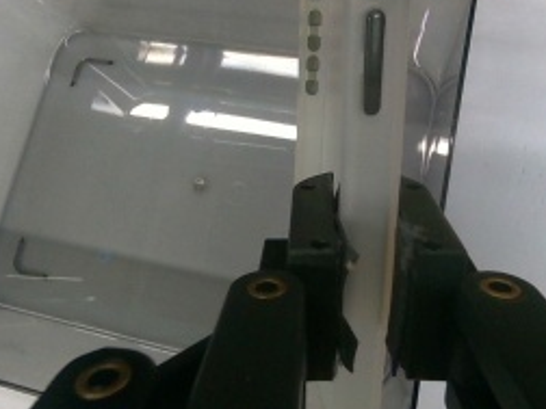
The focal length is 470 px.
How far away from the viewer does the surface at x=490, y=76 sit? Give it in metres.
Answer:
About 0.230 m
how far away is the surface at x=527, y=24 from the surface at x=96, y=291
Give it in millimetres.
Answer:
About 264 mm
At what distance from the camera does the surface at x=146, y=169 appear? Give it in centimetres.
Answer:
About 26.0 cm
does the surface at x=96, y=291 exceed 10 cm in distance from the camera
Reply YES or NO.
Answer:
YES
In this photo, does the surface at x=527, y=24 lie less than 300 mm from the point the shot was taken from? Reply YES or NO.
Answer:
YES
